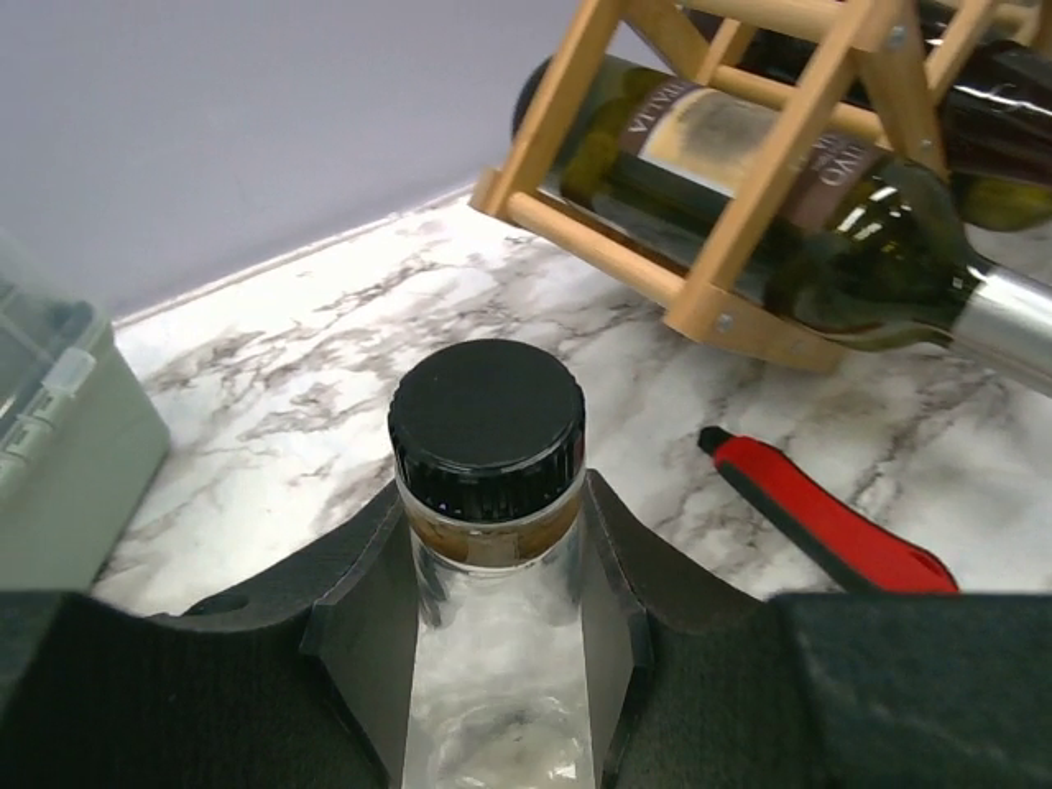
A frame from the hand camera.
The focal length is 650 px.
If you edit the photo so the black cap at x=487, y=415 and the wine bottle at x=867, y=262 trade places, would the black cap at x=487, y=415 then be on the right or left of the wine bottle at x=867, y=262?
Right
To focus on the black cap at x=487, y=415 instead of the wine bottle at x=867, y=262, should a photographer set the lens nearer or farther?
Nearer
Suppose the wine bottle at x=867, y=262 stays put and the black cap at x=487, y=415 gets nudged toward it. Seen from the camera, does the black cap at x=487, y=415 slide left or right?
Right
